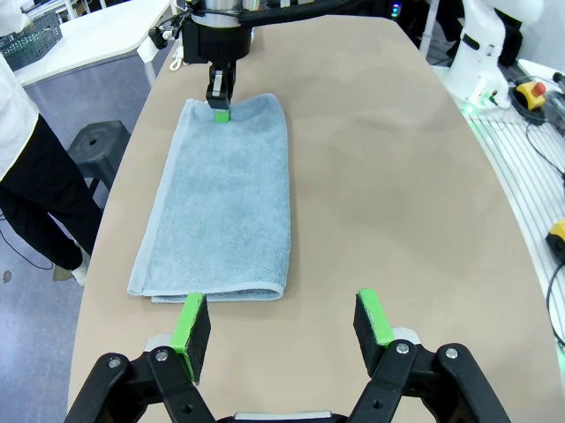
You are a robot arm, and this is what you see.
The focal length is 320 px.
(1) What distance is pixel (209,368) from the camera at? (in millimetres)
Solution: approximately 296 mm
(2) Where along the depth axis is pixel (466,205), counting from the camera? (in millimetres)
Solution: approximately 398 mm
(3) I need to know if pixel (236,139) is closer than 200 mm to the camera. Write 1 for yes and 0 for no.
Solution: 0
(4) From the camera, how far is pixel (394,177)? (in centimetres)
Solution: approximately 42.8 cm
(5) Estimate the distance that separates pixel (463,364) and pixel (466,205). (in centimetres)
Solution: approximately 37.9 cm
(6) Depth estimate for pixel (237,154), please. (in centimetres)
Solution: approximately 45.9 cm
